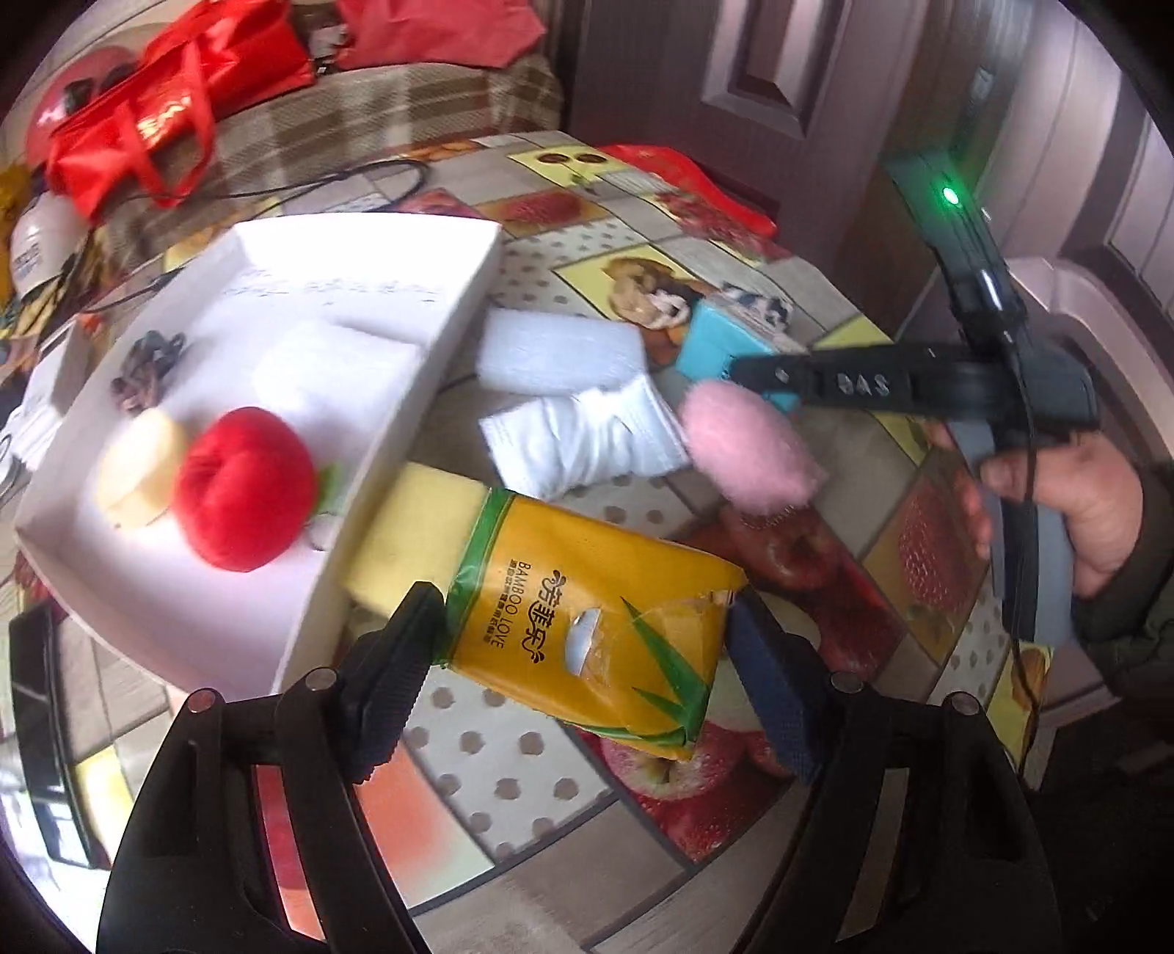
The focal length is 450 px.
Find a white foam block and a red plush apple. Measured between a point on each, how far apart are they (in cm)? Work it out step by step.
White foam block: pixel (557, 344), depth: about 23.0 cm
Red plush apple: pixel (245, 487), depth: about 13.4 cm
Gap in the image plane: about 13.4 cm
Depth gap = 23.0 - 13.4 = 9.6 cm
Distance = sqrt(gap in the image plane^2 + depth gap^2) = sqrt(13.4^2 + 9.6^2) = 16.5 cm
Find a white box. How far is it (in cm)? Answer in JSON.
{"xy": [382, 470], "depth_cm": 16.3}
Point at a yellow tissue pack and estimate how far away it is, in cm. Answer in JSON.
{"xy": [587, 609], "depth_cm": 10.3}
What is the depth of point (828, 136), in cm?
42.1
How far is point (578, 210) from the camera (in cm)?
35.5
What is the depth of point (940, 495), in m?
0.228
